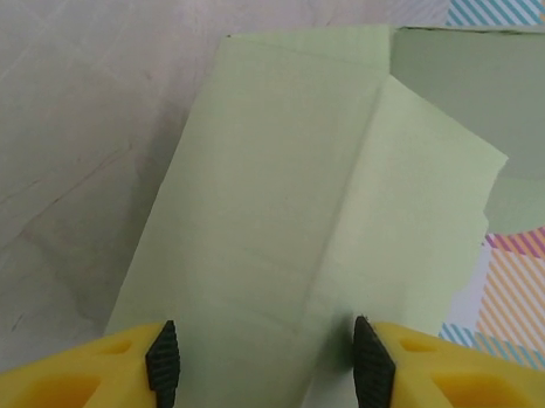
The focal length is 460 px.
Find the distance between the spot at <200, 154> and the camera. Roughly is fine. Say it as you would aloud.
ten centimetres
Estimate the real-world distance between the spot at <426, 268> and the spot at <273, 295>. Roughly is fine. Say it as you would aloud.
four centimetres
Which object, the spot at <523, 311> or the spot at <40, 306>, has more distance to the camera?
the spot at <523, 311>
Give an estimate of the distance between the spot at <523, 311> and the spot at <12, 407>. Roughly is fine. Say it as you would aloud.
forty-nine centimetres
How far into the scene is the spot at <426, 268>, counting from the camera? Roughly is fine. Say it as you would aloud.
ten centimetres
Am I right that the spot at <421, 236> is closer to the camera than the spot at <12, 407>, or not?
no
